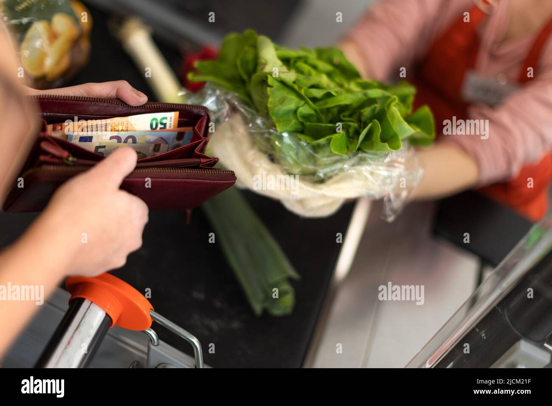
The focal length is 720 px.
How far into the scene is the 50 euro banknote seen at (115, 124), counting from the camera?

607 mm

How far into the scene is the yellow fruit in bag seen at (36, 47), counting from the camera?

796 mm

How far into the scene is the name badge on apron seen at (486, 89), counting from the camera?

1036 mm

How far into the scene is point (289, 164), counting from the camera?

716 mm

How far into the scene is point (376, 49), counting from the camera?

1025 mm

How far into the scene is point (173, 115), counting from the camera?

629 mm

